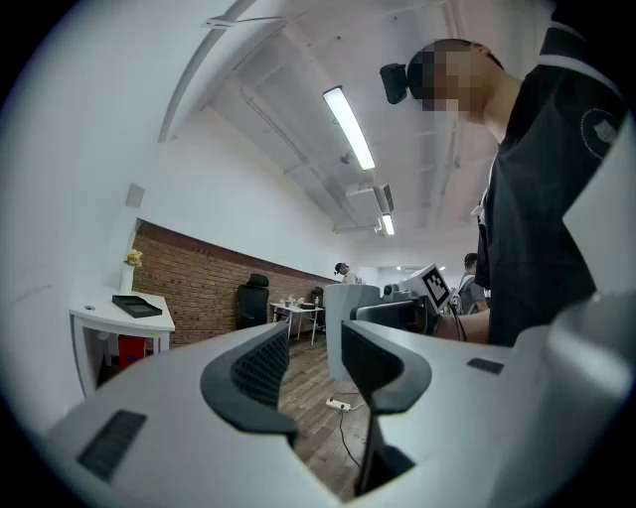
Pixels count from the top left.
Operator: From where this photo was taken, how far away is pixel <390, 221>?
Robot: 328 centimeters
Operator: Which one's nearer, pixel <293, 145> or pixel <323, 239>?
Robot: pixel <293, 145>
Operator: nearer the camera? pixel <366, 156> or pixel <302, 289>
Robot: pixel <366, 156>
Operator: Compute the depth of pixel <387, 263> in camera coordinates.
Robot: 471 centimeters
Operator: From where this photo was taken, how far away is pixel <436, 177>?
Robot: 235 centimeters
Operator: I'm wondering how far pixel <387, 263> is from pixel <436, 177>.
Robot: 303 centimeters
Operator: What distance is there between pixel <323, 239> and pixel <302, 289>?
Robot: 132 centimeters
